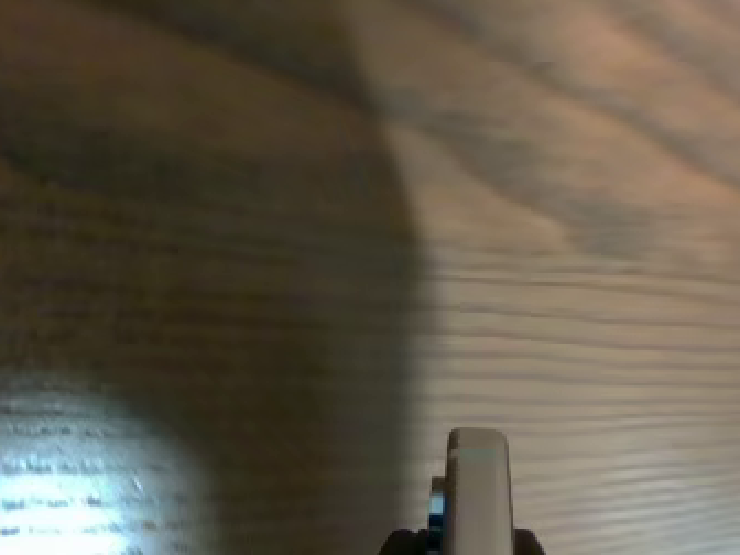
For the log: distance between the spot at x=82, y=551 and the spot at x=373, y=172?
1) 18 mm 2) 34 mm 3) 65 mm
3
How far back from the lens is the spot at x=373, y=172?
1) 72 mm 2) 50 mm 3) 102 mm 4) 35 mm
3
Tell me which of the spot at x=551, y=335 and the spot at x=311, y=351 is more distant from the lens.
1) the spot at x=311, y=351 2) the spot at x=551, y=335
2
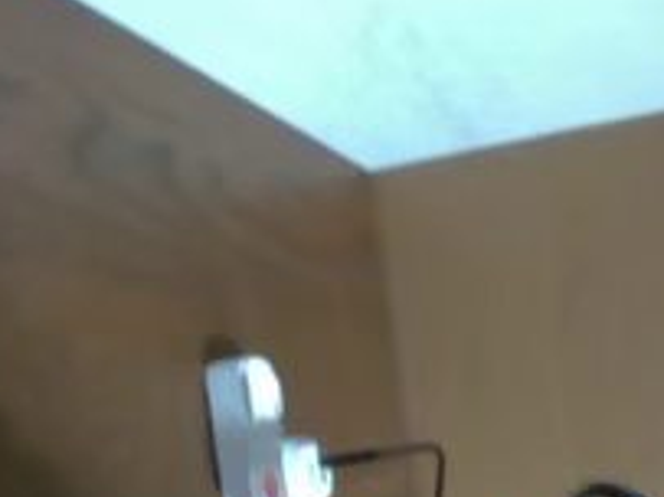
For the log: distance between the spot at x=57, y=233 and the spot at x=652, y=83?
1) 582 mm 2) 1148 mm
1
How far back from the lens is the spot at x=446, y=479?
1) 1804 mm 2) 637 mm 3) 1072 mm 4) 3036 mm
3
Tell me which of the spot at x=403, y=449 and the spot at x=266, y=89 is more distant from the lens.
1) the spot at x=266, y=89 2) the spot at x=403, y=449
2
